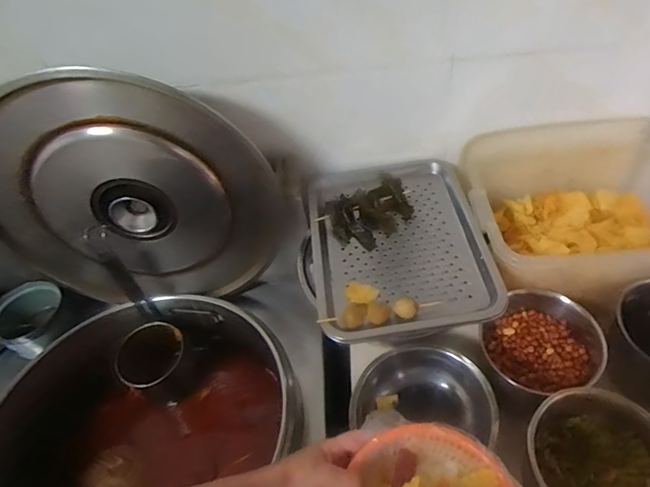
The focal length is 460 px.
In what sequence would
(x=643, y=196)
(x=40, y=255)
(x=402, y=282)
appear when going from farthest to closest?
(x=40, y=255), (x=643, y=196), (x=402, y=282)

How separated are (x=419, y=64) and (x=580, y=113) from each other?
0.959 ft

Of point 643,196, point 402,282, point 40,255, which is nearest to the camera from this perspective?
point 402,282

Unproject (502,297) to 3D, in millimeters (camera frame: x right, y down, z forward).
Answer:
(240, 73, 606)

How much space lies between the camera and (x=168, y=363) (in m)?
0.85

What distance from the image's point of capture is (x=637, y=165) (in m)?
0.80

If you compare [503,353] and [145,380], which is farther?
[145,380]

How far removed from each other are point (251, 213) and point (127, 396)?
1.455 feet

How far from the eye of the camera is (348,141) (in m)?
0.88

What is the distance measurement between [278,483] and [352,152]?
24.23 inches

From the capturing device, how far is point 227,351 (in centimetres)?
98.0

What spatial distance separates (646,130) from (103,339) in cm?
101.7

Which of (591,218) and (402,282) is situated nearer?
(402,282)

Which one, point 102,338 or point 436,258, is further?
point 102,338

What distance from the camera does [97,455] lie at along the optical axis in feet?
2.94

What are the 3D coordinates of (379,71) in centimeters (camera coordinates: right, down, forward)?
(9.9, -31.0, 82.2)

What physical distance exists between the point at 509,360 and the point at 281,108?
57.1 cm

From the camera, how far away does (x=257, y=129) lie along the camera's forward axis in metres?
0.81

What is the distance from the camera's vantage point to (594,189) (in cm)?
84.5

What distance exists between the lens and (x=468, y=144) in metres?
0.80

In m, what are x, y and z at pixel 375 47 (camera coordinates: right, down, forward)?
(0.088, -0.338, 0.791)

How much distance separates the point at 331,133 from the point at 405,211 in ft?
0.73

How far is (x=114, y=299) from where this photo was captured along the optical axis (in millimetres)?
883
